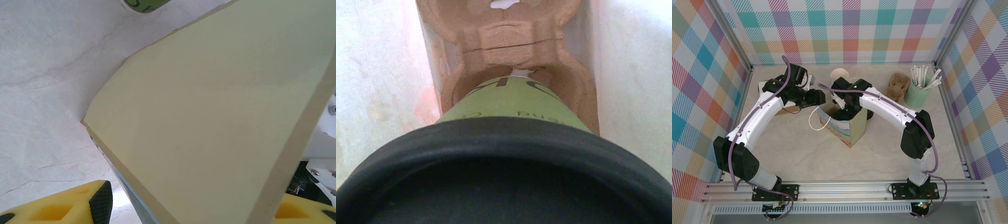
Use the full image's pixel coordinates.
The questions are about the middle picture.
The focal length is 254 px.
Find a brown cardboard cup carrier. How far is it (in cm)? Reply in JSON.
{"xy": [499, 5], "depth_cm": 18.8}
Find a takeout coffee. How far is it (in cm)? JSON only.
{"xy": [508, 105], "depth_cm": 9.5}
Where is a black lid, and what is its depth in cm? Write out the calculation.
Position in the image: (499, 185)
Edge pixels: (344, 183), (667, 183)
Apparent span = 667 − 344 = 323 px
Physical span ≈ 8.0 cm
Distance = focal length × physical span / apparent span = 254 × 8.0 / 323 = 6.3 cm
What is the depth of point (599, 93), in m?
0.208
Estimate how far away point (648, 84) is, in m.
0.204
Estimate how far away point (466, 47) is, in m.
0.168
